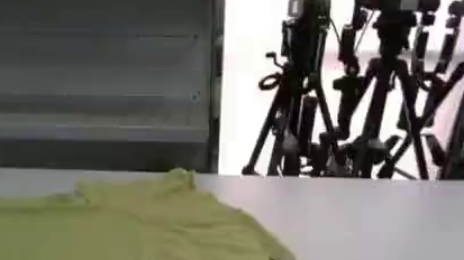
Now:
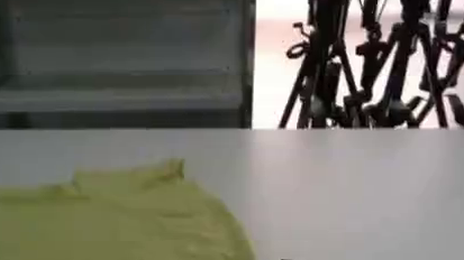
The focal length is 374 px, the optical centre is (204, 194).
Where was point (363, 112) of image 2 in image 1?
[339, 151]
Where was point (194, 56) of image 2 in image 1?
[159, 83]
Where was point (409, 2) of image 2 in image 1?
[387, 37]
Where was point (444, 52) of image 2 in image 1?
[421, 90]
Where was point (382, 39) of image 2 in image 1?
[360, 74]
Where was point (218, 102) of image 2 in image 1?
[181, 135]
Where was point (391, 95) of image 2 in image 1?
[369, 134]
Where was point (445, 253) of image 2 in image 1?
out of view
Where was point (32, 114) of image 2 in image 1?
out of view
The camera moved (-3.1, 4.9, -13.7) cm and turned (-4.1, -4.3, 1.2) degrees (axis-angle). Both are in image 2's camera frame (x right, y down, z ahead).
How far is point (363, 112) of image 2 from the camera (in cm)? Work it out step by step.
Match in image 1: (339, 151)
Lens distortion: small
With the camera's turn undone = (339, 151) rotated by (4.1, 4.3, -1.2) degrees = (372, 119)
Parallax in x = 372 - 363 = 9 px, too small to triangulate
Depth by eye ≈ 123.3 cm
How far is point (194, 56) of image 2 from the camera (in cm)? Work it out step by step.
Match in image 1: (159, 83)
Lens distortion: small
With the camera's turn undone = (159, 83) rotated by (4.1, 4.3, -1.2) degrees = (184, 55)
Parallax in x = 184 - 194 = -10 px
Pixels from centre = 184 - 204 = -20 px
Depth = (focal length × move right - pixels from centre × move ahead) / parallax = (374 × (-3.1) - (-20) × (-13.7)) / (-10) = (-1159.4 - 274) / (-10) = -1433.4 / (-10) = 143.3 cm
